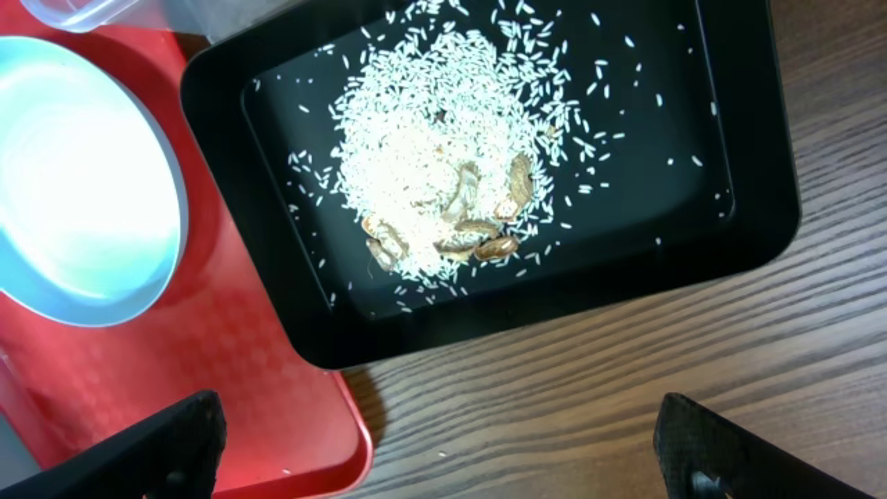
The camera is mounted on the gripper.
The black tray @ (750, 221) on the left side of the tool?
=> No.
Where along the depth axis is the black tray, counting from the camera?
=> Roughly 0.232 m.
